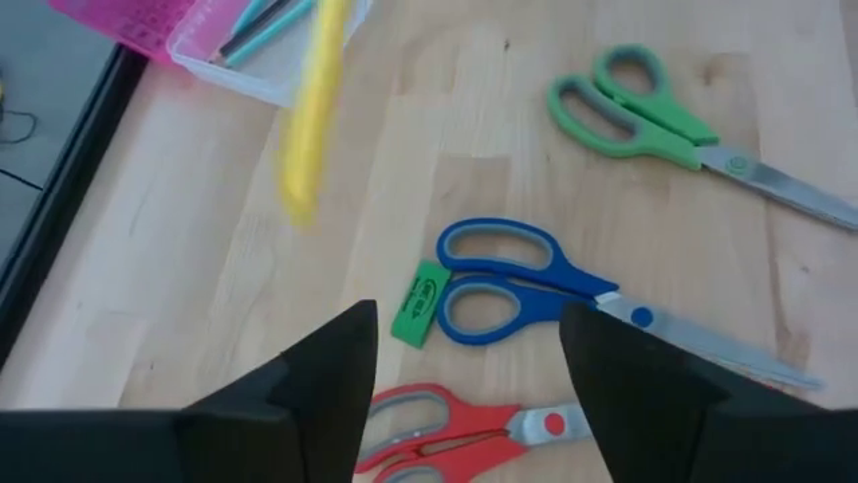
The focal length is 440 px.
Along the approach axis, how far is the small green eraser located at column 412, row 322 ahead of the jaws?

about 12 centimeters

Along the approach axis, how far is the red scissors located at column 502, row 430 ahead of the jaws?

about 8 centimeters

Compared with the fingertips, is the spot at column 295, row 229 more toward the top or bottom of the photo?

top

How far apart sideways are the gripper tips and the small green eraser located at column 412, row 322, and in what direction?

2 centimeters left

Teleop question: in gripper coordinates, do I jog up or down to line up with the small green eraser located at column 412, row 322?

down

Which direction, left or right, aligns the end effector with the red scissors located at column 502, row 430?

right

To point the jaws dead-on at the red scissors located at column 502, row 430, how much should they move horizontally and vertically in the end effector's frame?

2 centimeters right and 11 centimeters down

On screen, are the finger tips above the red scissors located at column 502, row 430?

yes

